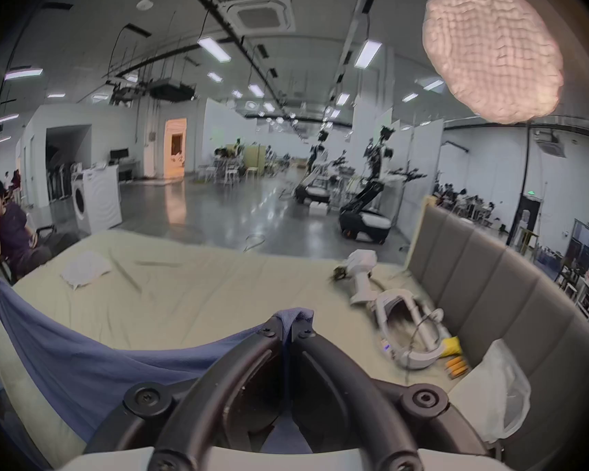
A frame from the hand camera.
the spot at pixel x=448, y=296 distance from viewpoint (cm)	56
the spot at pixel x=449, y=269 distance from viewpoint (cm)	58
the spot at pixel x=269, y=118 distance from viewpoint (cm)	628
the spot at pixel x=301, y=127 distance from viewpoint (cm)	638
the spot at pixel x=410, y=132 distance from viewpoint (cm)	259
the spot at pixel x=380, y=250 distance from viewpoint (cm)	231
